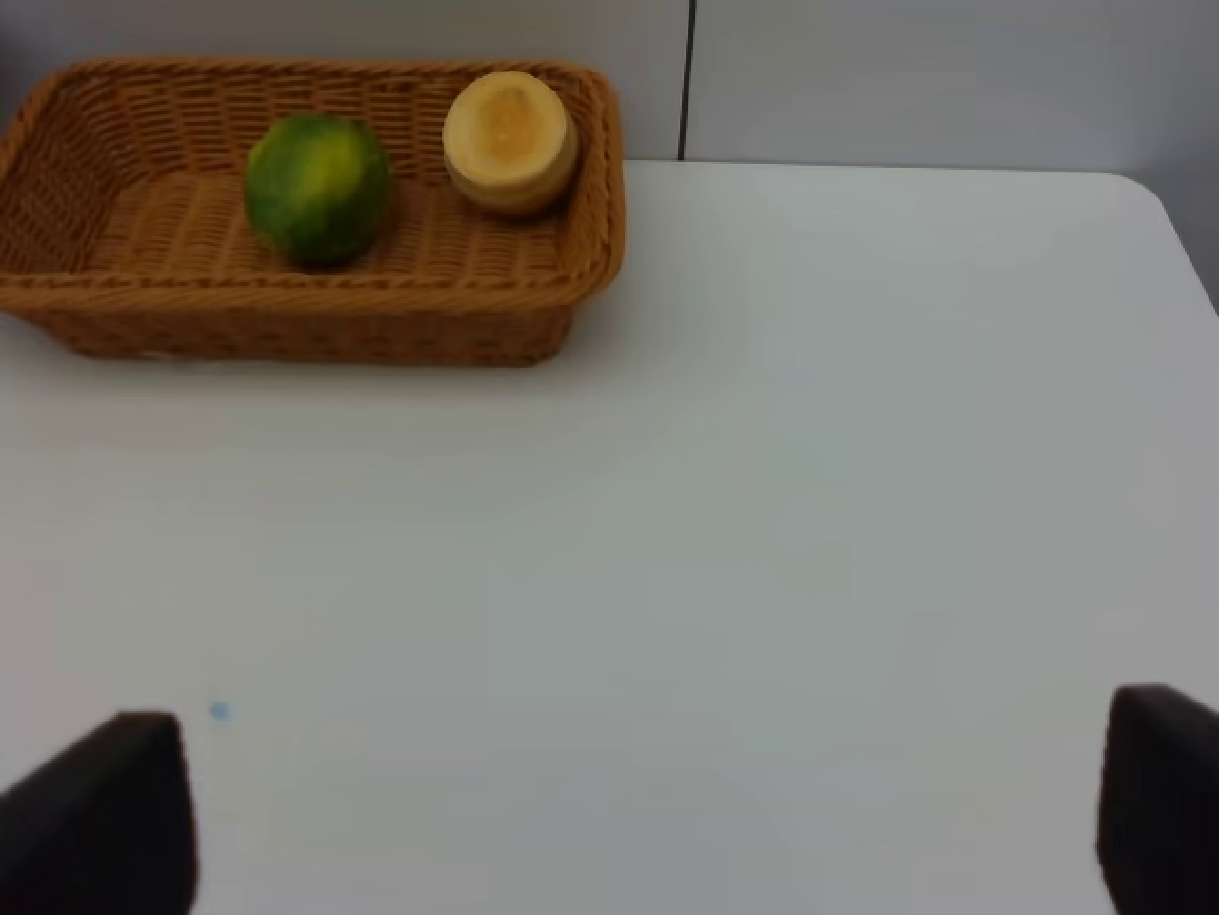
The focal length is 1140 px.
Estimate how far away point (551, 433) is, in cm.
50.8
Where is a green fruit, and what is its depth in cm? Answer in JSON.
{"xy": [319, 185], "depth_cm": 53.6}
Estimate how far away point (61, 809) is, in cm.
9.6
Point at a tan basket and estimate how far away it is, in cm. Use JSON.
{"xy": [307, 315], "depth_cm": 48.9}
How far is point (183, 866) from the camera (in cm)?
11.7
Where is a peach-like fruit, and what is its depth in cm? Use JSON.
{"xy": [509, 140], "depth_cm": 56.4}
